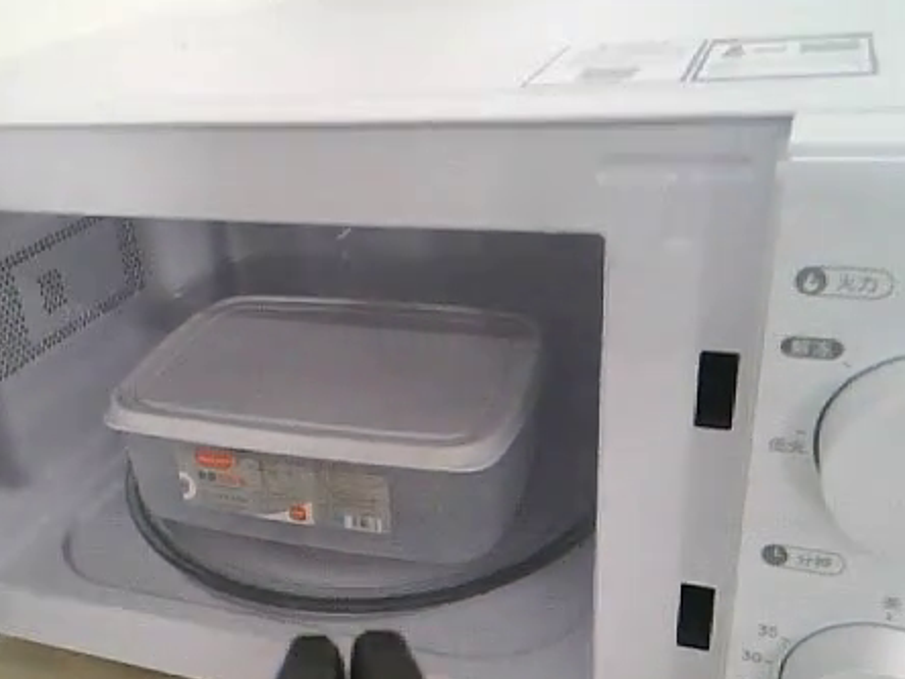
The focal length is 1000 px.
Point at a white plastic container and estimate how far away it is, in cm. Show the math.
Pixel: (316, 423)
Endpoints: (113, 395), (530, 445)
Span in the image = √((530 - 113)² + (445 - 395)²) = 420 px
Actual span ≈ 18.3 cm
Depth = focal length × actual span / span in the image = 1000 × 18.3 / 420 = 43.6 cm
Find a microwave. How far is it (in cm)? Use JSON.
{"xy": [732, 612], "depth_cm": 28.2}
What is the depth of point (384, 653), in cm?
10.9
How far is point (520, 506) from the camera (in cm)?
44.2
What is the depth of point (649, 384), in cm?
28.5
